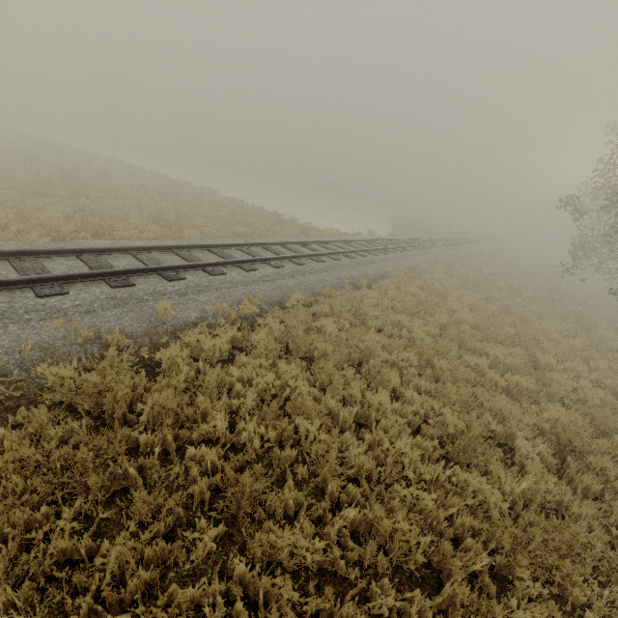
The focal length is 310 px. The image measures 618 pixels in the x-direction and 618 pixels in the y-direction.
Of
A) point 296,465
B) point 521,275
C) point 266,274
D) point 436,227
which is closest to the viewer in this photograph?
point 296,465

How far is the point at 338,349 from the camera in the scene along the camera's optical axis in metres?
7.10

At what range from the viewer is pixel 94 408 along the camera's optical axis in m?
4.39

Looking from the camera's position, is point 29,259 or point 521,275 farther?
point 521,275

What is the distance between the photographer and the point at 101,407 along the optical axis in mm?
4508

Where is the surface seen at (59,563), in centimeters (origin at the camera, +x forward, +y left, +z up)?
(292, 236, -240)

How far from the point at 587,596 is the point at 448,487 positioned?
1737mm

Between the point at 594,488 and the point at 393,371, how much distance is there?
356 centimetres

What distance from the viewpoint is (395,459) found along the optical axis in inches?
179

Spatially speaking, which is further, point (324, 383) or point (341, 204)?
point (341, 204)

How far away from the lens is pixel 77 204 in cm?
1264

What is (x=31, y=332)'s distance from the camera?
4.93 metres

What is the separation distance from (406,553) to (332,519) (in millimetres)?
905

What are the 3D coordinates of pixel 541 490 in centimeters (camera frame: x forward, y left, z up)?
(462, -347, -271)

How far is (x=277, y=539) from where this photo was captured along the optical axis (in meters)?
3.01

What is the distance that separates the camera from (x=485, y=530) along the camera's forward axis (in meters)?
3.83

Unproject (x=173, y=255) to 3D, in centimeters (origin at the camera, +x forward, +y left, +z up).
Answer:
(916, 402, 159)

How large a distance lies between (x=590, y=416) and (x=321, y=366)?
236 inches

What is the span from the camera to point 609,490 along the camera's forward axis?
5.05m

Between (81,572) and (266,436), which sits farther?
(266,436)

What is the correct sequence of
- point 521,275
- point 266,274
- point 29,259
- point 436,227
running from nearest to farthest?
point 29,259 → point 266,274 → point 521,275 → point 436,227

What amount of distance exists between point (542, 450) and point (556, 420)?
1317 millimetres
